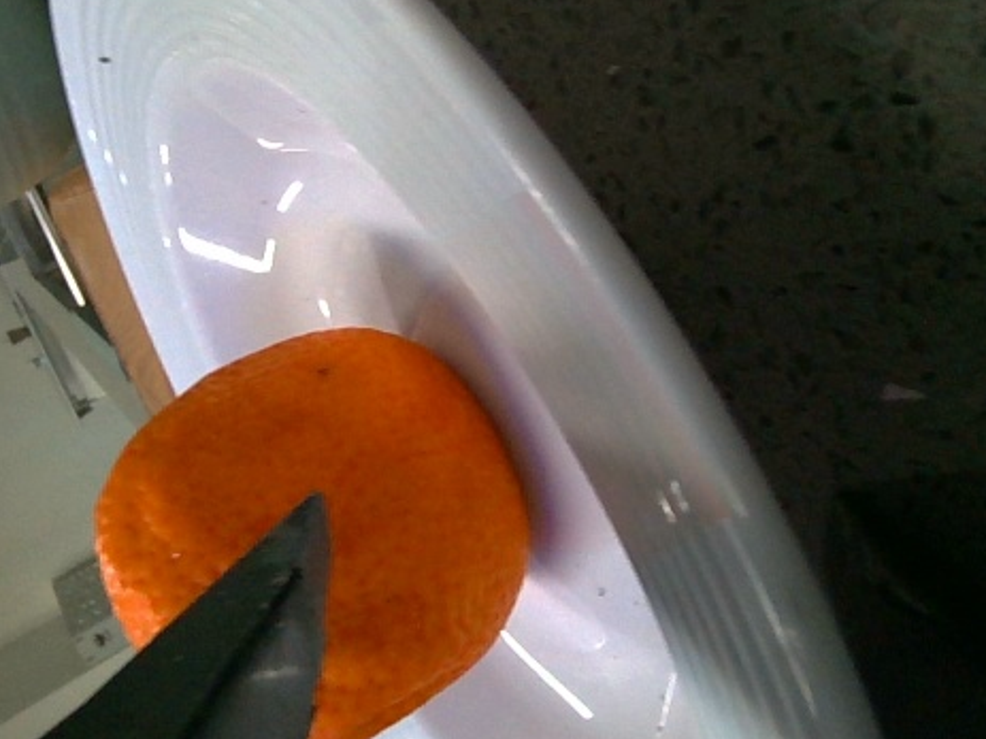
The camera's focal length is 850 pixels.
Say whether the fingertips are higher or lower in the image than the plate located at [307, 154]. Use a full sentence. The fingertips are lower in the image.
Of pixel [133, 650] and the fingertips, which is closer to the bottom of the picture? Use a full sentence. Pixel [133, 650] is nearer the bottom of the picture than the fingertips.
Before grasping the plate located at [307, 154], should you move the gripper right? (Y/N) N
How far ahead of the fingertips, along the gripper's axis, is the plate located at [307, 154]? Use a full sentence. The approach-axis offset between the TCP and the plate located at [307, 154] is 0.073m.
